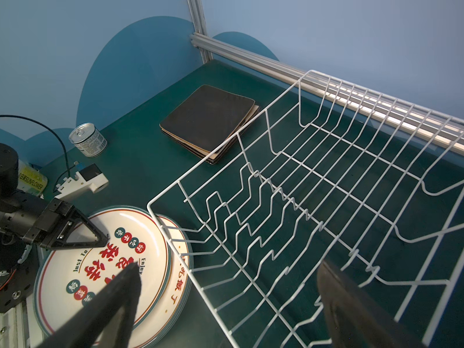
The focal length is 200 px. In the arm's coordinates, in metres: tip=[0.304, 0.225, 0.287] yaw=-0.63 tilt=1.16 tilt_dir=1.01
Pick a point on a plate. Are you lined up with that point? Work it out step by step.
Plate: at (77, 272)
Going straight down, the gripper lands at: (249, 311)
Gap right in the picture ~ -0.300 m
Gap up in the picture ~ 0.055 m
Picture right, in the arm's axes = (cos(yaw), sin(yaw)) = (cos(-0.63), sin(-0.63)) = (0.808, -0.589)
Picture up, in the arm's axes = (-sin(yaw), cos(yaw)) = (0.589, 0.808)
Move = gap right * picture right + gap up * picture up = -0.300 * (0.808, -0.589) + 0.055 * (0.589, 0.808) = (-0.210, 0.221) m
Goal = tip + move = (0.304, 0.225) + (-0.210, 0.221) = (0.094, 0.446) m
Distance to move = sqrt((-0.210)**2 + 0.221**2) = 0.305 m
Lined up (within 0.02 m)? 0.305 >= 0.02, so no
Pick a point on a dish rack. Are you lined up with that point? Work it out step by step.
Dish rack: at (349, 180)
Going straight down, the gripper lands at: (249, 311)
Gap right in the picture ~ 0.216 m
Gap up in the picture ~ 0.191 m
Picture right, in the arm's axes = (cos(yaw), sin(yaw)) = (cos(-0.63), sin(-0.63)) = (0.808, -0.589)
Picture up, in the arm's axes = (-sin(yaw), cos(yaw)) = (0.589, 0.808)
Move = gap right * picture right + gap up * picture up = 0.216 * (0.808, -0.589) + 0.191 * (0.589, 0.808) = (0.287, 0.027) m
Goal = tip + move = (0.304, 0.225) + (0.287, 0.027) = (0.591, 0.252) m
Distance to move = sqrt(0.287**2 + 0.027**2) = 0.288 m
Lined up (within 0.02 m)? 0.288 >= 0.02, so no
